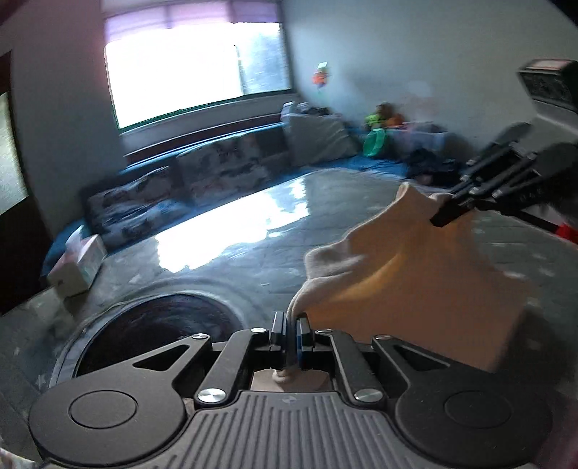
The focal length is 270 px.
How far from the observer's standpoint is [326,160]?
2108 mm

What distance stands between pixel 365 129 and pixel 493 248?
216.1 centimetres

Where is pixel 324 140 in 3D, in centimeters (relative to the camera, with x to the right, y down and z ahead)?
(30.4, -93.4, 209.4)

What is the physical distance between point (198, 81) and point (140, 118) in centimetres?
69.2

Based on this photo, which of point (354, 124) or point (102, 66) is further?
point (354, 124)

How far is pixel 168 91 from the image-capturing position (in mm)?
2075

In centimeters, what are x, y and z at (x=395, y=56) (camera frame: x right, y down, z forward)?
(87.4, -160.0, 162.6)

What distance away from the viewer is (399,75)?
1716mm

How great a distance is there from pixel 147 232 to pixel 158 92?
1.624 metres

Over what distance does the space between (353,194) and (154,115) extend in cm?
243.0

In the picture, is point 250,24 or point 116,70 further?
point 250,24

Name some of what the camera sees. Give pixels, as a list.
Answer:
- cream cloth [415, 285]

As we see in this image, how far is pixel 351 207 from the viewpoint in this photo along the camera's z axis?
48.1 cm

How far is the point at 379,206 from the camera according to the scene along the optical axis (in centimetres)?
46.6

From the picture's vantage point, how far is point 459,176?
134.7 centimetres

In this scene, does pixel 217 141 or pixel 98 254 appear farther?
pixel 217 141

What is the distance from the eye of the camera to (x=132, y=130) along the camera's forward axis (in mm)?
1942

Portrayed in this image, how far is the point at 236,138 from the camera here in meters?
1.800
